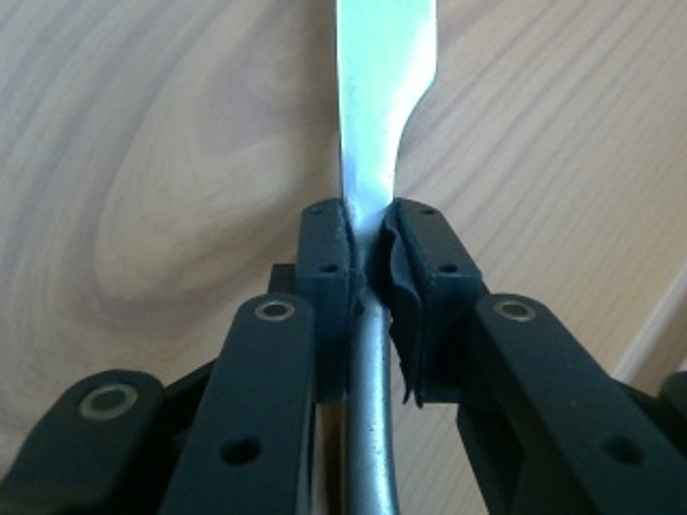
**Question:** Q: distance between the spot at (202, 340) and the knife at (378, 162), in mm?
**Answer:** 58 mm.

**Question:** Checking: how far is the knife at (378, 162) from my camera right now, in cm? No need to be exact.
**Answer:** 10 cm.

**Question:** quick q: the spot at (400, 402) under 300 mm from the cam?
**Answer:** Yes.

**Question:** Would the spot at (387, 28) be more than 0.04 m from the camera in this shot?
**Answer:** Yes.

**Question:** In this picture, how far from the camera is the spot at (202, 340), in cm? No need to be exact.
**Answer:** 11 cm.

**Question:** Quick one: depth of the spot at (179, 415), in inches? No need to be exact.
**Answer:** 3 in.

